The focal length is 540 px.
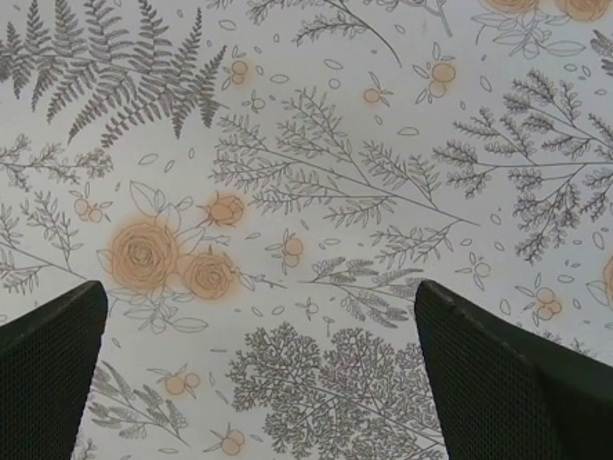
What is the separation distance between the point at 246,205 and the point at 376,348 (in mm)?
110

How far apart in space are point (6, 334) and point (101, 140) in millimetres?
238

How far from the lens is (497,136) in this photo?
313 millimetres

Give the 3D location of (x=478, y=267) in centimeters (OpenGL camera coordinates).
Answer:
(9.6, -2.1, -31.2)

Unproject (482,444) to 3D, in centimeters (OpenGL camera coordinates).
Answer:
(3.4, -4.1, -10.7)

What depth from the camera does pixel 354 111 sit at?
1.030 ft

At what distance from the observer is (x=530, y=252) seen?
1.023ft

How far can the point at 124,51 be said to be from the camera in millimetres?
316

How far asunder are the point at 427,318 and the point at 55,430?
3.61 inches

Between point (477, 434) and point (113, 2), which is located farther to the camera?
point (113, 2)

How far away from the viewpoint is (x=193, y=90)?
1.034 ft

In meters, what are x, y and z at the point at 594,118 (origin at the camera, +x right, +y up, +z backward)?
(0.160, 0.062, -0.312)

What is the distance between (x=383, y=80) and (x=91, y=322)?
0.765 ft

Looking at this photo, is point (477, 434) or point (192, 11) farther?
point (192, 11)

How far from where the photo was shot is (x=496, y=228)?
0.312m

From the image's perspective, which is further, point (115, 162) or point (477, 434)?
point (115, 162)

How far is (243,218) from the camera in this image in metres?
0.314

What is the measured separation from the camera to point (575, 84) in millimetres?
313

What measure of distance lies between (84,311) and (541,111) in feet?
0.905

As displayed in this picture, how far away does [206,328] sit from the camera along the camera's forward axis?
1.028ft

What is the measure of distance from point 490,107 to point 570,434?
26.4 cm
